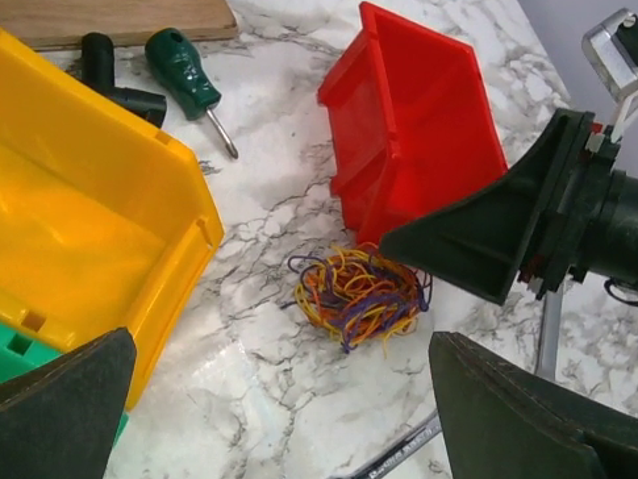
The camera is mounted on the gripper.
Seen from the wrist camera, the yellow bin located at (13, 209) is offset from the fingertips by 16 cm to the left.
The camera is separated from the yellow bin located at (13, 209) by 28 cm.
